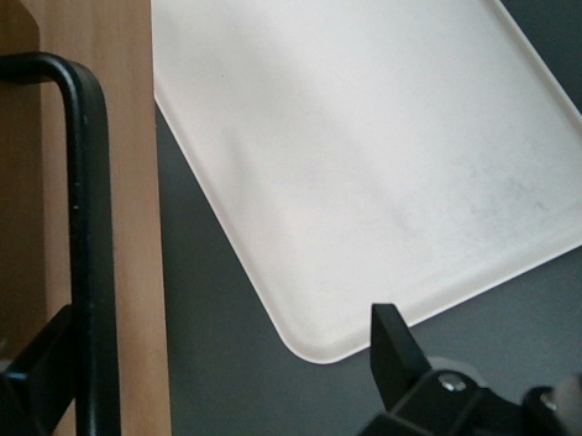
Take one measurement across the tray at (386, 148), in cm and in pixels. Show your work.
Physical size ≈ 27.0 cm
Edge pixels: (195, 173), (503, 7)
Apparent size = √((503 − 195)² + (173 − 7)²) = 350 px
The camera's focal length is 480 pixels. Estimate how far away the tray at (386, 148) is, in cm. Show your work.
Depth = focal length × physical size ÷ apparent size = 480 × 27.0 ÷ 350 = 37.0 cm
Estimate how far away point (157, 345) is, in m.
0.216
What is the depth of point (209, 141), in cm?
41.0
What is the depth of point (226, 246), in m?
0.404
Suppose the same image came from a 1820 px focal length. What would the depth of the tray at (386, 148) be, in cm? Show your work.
Depth = focal length × physical size ÷ apparent size = 1820 × 27.0 ÷ 350 = 140.4 cm
